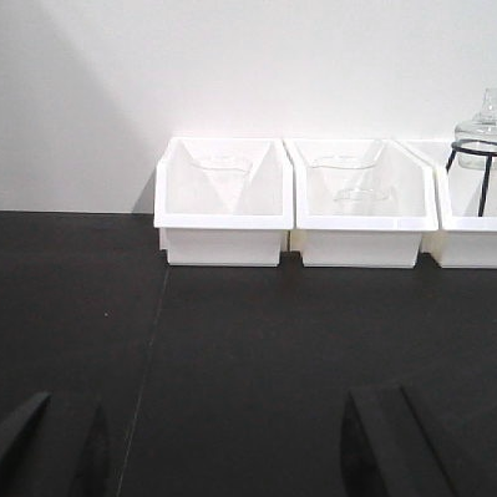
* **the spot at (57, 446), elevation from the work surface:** 200 millimeters
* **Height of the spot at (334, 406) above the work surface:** 0 millimeters
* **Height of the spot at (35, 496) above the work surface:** 201 millimeters
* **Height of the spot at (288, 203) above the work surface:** 74 millimeters
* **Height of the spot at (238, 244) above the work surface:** 27 millimeters
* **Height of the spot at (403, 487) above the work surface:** 203 millimeters
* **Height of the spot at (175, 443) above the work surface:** 0 millimeters
